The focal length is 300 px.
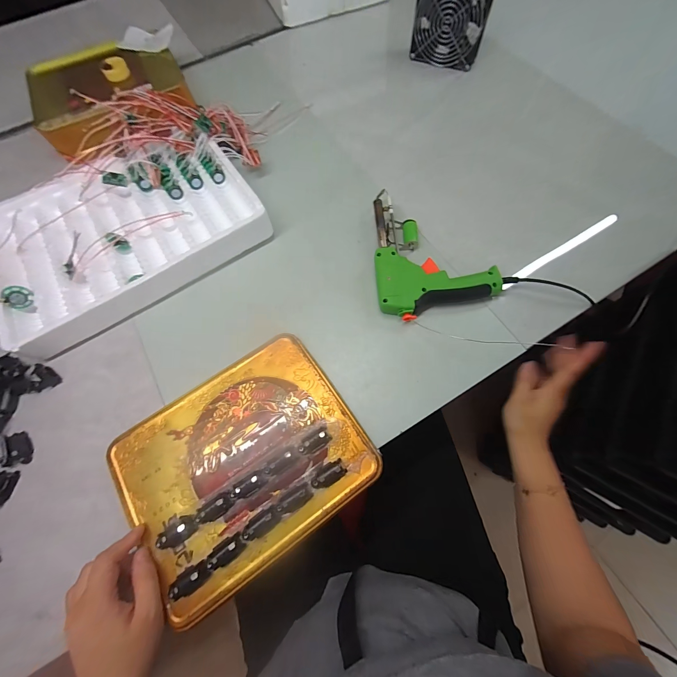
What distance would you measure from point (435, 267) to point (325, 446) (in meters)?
0.25

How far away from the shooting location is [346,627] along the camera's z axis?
0.33 metres

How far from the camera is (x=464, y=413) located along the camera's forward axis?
40.18 inches

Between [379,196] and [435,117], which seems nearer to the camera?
[379,196]

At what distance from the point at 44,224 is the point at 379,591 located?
2.193 feet

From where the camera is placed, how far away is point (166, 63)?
531 mm

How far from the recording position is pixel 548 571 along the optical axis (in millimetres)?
326

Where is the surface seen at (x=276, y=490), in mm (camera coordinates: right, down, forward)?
(-62, 152, 298)

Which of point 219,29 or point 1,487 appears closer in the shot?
point 1,487

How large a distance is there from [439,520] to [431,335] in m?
0.27

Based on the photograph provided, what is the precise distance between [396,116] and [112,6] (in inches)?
31.99

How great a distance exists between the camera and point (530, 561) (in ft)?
1.12

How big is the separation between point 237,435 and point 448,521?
1.038 feet

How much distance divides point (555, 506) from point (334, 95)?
72.2cm

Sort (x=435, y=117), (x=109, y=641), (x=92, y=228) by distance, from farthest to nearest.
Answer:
(x=435, y=117) > (x=92, y=228) > (x=109, y=641)

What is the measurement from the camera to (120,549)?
26.3 centimetres

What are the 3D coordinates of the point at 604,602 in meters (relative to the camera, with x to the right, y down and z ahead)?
(0.264, 0.261, 0.296)

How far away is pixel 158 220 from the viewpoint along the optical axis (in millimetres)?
424

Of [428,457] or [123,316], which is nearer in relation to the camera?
[123,316]

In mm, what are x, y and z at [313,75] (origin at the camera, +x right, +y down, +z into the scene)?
(-48, -511, 580)

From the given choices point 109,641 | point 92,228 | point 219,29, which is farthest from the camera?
point 219,29

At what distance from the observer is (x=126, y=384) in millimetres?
362

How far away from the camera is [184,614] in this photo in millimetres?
263
